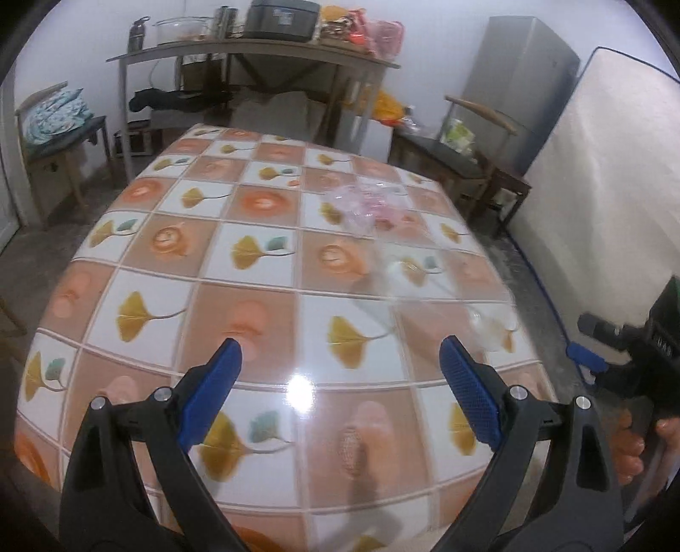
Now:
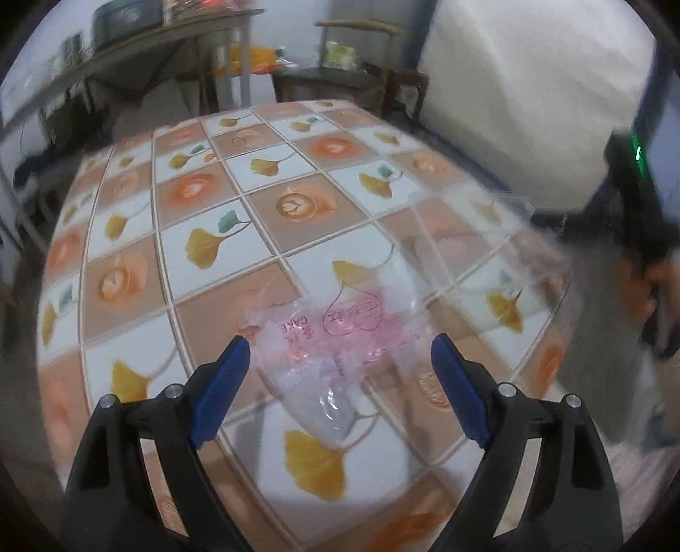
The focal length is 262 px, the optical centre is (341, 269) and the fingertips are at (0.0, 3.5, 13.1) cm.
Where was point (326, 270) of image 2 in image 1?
[326, 319]
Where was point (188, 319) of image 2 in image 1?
[204, 296]
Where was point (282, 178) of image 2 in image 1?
[339, 230]
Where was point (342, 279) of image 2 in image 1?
[334, 333]
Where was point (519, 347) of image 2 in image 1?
[456, 466]
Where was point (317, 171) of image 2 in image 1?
[370, 237]
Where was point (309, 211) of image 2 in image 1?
[343, 267]
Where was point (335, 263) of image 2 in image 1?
[336, 318]
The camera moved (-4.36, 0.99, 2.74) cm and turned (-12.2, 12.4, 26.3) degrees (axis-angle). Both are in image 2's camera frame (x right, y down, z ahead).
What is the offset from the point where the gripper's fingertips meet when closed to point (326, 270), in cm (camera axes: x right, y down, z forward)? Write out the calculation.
Same point in image 1: (326, 319)
Lens distortion: small
Corrected for the turn = (326, 319) rotated by (12.2, -12.4, -26.3) degrees = (282, 279)
Parallax in x = 282 − 326 = -44 px
Pixels from centre = 282 − 341 = -59 px
Depth = (focal length × move right − pixels from centre × move ahead) ÷ parallax = (262 × (-4.36) − (-59) × 2.74) ÷ (-44) = (-1142.32 − (-161.66)) ÷ (-44) = -980.66 ÷ (-44) = 22.3 cm
Right of the camera = (x − centre x) × depth ÷ focal length = (326 − 341) × 22.3 ÷ 262 = -1.3 cm
Down from the camera = (y − centre y) × depth ÷ focal length = (270 − 269) × 22.3 ÷ 262 = 0.1 cm
From the fingertips = (right, down, depth) − fingertips = (-1.3, 0.1, 22.3) − (0.0, 3.5, 13.1) = (-1.3, -3.4, 9.2) cm
Would the fingertips close on that exact spot? no
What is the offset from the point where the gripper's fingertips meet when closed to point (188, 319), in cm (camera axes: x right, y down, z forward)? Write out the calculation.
Same point in image 1: (204, 296)
Lens distortion: too large to triangulate
Depth by eye ≈ 17.7 cm
Right of the camera ≈ -12.1 cm
Down from the camera ≈ 3.9 cm
From the fingertips = (right, down, depth) − fingertips = (-12.1, 3.9, 17.7) − (0.0, 3.5, 13.1) = (-12.1, 0.4, 4.6) cm
Would the fingertips close on that exact spot? no
